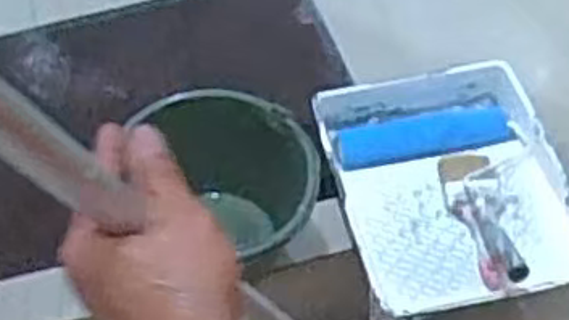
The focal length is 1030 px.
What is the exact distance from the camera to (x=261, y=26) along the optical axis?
1.869m

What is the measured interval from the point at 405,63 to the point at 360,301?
62.2 cm

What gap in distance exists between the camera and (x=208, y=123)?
131.7 centimetres

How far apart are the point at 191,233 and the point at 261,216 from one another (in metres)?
0.918

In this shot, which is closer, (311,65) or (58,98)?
(58,98)

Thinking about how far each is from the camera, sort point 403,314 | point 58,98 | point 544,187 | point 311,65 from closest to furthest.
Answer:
point 403,314, point 544,187, point 58,98, point 311,65

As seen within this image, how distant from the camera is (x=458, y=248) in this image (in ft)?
4.441

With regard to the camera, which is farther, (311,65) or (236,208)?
(311,65)

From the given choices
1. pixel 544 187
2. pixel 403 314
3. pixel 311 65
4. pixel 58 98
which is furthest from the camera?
pixel 311 65

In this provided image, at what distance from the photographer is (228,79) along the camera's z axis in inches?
77.95

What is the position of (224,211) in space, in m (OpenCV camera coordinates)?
(-0.080, 0.069, 1.390)

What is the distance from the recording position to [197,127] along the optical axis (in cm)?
132.2

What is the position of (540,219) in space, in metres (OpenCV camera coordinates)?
(0.330, 0.076, 1.367)

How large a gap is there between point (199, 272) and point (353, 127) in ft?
3.458

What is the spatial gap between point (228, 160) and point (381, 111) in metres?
0.281

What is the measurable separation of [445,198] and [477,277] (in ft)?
0.431

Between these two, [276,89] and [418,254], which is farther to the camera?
[276,89]

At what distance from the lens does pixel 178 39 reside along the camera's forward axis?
1.942 meters

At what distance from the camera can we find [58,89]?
171.5cm

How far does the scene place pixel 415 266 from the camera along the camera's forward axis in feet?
4.376

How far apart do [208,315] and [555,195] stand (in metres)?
1.025

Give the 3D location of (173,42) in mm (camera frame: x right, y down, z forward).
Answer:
(-212, -224, 1950)

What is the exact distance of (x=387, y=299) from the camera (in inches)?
50.82
